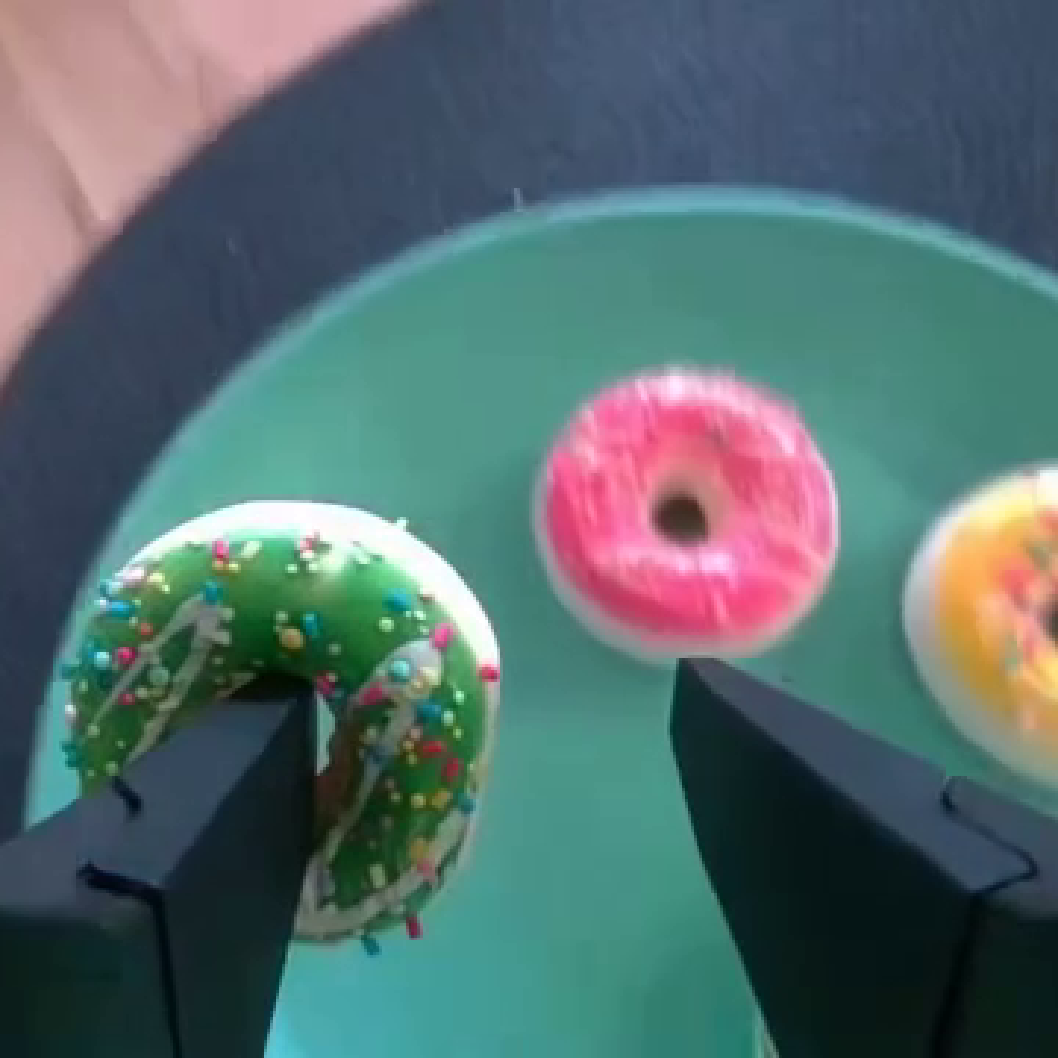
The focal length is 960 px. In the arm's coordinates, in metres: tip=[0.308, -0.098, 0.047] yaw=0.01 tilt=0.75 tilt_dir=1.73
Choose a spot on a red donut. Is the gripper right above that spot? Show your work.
Red donut: at (683, 489)
Where the gripper would land: (516, 695)
Error right in the image ≈ 0.027 m
Error up in the image ≈ 0.045 m
Image right, in the arm's axes = (cos(yaw), sin(yaw)) = (cos(0.01), sin(0.01)) = (1.000, 0.010)
Image up, in the arm's axes = (-sin(yaw), cos(yaw)) = (-0.010, 1.000)
Move = error right * image right + error up * image up = 0.027 * (1.000, 0.010) + 0.045 * (-0.010, 1.000) = (0.027, 0.045) m
Target = tip + move = (0.308, -0.098) + (0.027, 0.045) = (0.335, -0.053) m
Length of the move = sqrt(0.027^2 + 0.045^2) = 0.052 m
Lined up (within 0.02 m)? 0.052 >= 0.02, so no
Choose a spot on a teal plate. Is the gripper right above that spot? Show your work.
Teal plate: at (965, 371)
Where the gripper would land: (516, 695)
Error right in the image ≈ 0.080 m
Error up in the image ≈ 0.067 m
Image right, in the arm's axes = (cos(yaw), sin(yaw)) = (cos(0.01), sin(0.01)) = (1.000, 0.010)
Image up, in the arm's axes = (-sin(yaw), cos(yaw)) = (-0.010, 1.000)
Move = error right * image right + error up * image up = 0.080 * (1.000, 0.010) + 0.067 * (-0.010, 1.000) = (0.079, 0.068) m
Target = tip + move = (0.308, -0.098) + (0.079, 0.068) = (0.387, -0.030) m
Length of the move = sqrt(0.079^2 + 0.068^2) = 0.104 m
Lined up (within 0.02 m)? 0.104 >= 0.02, so no
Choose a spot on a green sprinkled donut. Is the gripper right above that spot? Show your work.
Green sprinkled donut: at (283, 586)
Where the gripper would land: (516, 695)
Error right in the image ≈ -0.023 m
Error up in the image ≈ 0.008 m
Image right, in the arm's axes = (cos(yaw), sin(yaw)) = (cos(0.01), sin(0.01)) = (1.000, 0.010)
Image up, in the arm's axes = (-sin(yaw), cos(yaw)) = (-0.010, 1.000)
Move = error right * image right + error up * image up = -0.023 * (1.000, 0.010) + 0.008 * (-0.010, 1.000) = (-0.023, 0.008) m
Target = tip + move = (0.308, -0.098) + (-0.023, 0.008) = (0.285, -0.090) m
Length of the move = sqrt((-0.023)^2 + 0.008^2) = 0.024 m
Lined up (within 0.02 m)? 0.024 >= 0.02, so no
